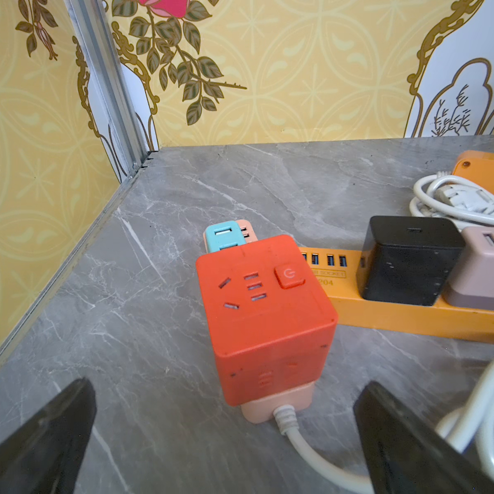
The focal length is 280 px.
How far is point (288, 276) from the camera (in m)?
0.141
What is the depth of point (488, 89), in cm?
39.4
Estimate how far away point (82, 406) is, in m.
0.089
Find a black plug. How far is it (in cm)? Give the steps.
Location: (408, 260)
Edge pixels: (409, 304), (417, 216)
Size in the image = √((417 − 409)² + (304 − 216)²) = 88 px
Actual size ≈ 5.6 cm
Distance from the camera = focal length × actual size / size in the image = 280 × 5.6 / 88 = 17.8 cm
